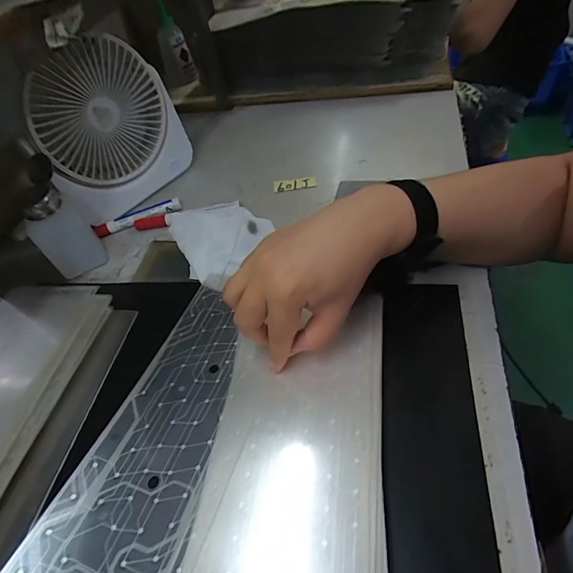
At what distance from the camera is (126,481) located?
0.897 feet

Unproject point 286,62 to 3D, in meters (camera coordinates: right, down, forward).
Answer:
(0.000, -0.411, 0.695)

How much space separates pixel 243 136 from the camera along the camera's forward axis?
2.037 feet

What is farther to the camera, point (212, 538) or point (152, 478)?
point (152, 478)

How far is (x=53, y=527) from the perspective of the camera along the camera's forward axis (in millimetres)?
254

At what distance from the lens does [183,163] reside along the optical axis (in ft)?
1.85

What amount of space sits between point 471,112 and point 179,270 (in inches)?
40.16

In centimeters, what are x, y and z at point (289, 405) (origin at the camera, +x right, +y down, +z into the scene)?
(0.2, 9.1, 29.1)

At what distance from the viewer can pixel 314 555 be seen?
22.8 centimetres

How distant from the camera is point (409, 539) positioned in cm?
23.9

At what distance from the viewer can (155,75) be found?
18.85 inches

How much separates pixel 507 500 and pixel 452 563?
0.179 feet

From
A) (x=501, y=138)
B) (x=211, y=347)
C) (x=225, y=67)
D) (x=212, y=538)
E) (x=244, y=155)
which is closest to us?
(x=212, y=538)

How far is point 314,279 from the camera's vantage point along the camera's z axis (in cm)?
26.2

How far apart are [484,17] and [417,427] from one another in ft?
2.81

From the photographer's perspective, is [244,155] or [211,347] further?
[244,155]

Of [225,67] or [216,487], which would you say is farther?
[225,67]

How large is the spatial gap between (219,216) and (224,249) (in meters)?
0.04

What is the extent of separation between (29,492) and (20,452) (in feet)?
0.11

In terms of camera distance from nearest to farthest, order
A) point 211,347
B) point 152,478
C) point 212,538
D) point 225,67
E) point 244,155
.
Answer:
point 212,538, point 152,478, point 211,347, point 244,155, point 225,67

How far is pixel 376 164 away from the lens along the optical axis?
0.52 meters

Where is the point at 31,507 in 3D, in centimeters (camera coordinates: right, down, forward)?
(-19.7, 17.1, 29.3)

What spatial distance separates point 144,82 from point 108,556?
1.616 ft
